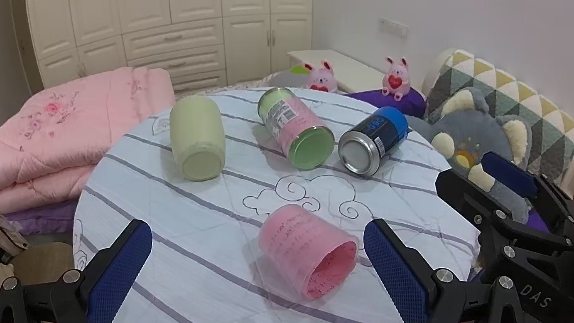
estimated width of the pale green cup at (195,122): 68 mm
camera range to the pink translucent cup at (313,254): 170 mm
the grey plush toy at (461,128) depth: 626 mm
